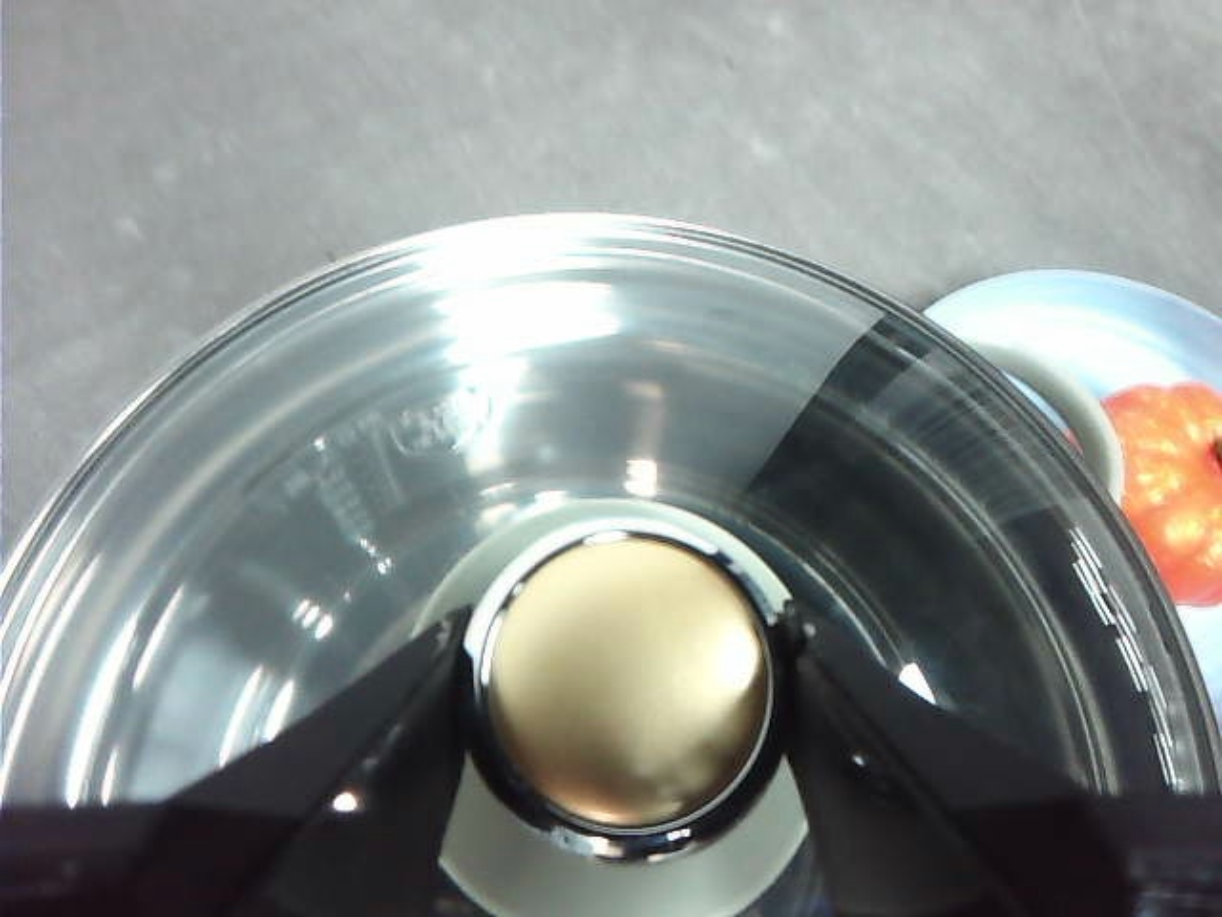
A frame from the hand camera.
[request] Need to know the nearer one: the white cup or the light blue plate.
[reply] The white cup.
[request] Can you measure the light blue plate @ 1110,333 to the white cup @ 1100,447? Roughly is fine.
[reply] Around 18 cm.
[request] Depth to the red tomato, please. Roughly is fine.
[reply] Around 30 cm.
